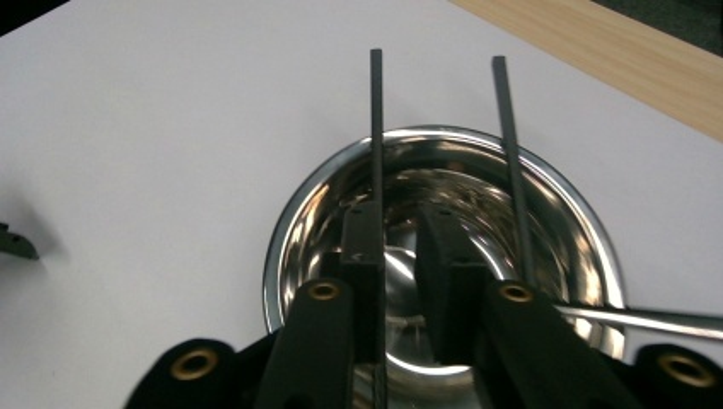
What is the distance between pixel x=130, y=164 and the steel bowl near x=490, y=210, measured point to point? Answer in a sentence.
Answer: That's roughly 0.225 m.
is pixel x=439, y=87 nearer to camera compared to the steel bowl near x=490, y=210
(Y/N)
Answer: N
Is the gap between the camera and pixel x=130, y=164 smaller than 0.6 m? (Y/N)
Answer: Y
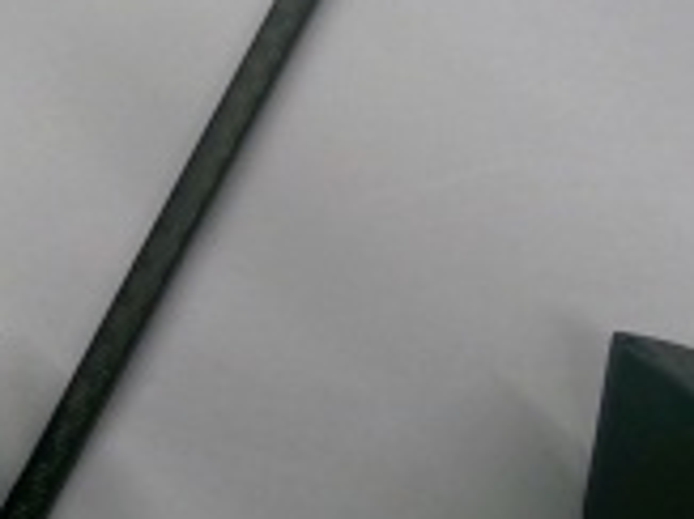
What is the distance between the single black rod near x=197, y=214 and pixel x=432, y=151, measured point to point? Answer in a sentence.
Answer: That's roughly 0.032 m.
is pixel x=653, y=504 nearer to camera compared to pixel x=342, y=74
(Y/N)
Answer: Y
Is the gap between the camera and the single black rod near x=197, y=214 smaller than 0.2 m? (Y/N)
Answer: Y
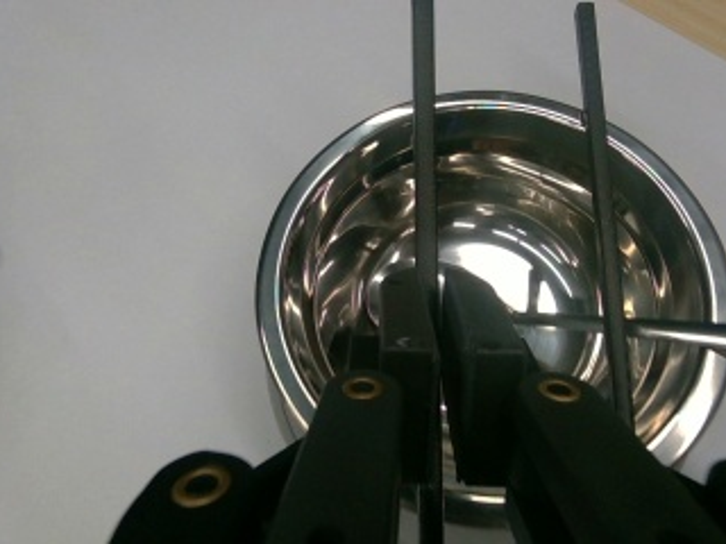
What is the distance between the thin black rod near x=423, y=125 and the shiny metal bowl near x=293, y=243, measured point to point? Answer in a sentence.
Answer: That's roughly 0.060 m.
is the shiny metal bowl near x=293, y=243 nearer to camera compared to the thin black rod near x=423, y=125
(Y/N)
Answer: N
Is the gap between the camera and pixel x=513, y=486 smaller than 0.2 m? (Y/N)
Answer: Y
